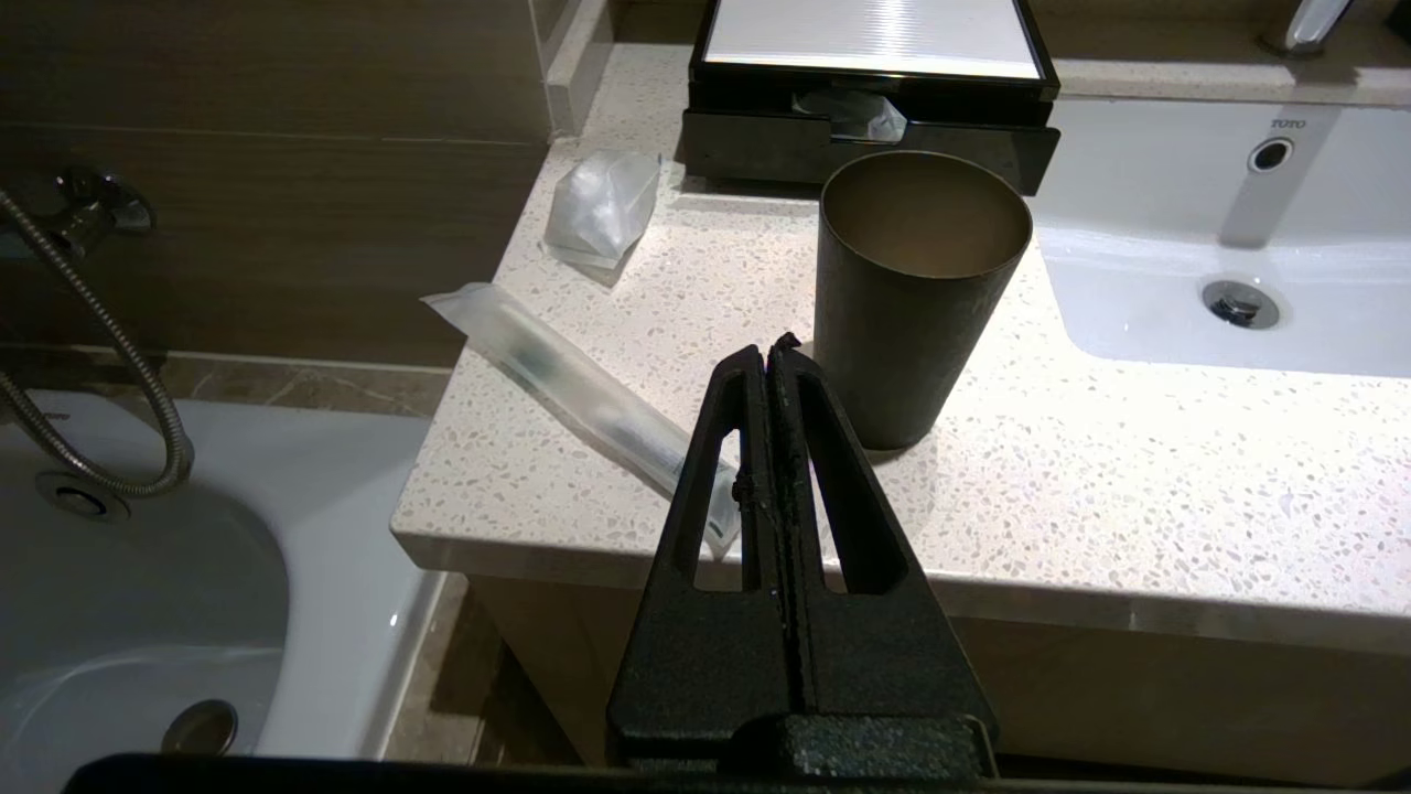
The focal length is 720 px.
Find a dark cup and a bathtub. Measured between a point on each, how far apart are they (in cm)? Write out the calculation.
Dark cup: at (914, 287), depth ≈ 24.0 cm
Bathtub: at (165, 618), depth ≈ 86.5 cm
Gap in the image plane ≈ 78.7 cm
Depth gap = 86.5 − 24.0 = 62.5 cm
Total distance = √(gap in the image plane² + depth gap²) = √(78.7² + 62.5²) = 100.5 cm
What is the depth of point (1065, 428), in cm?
33.4
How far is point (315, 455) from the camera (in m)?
0.612
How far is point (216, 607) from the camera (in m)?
0.827
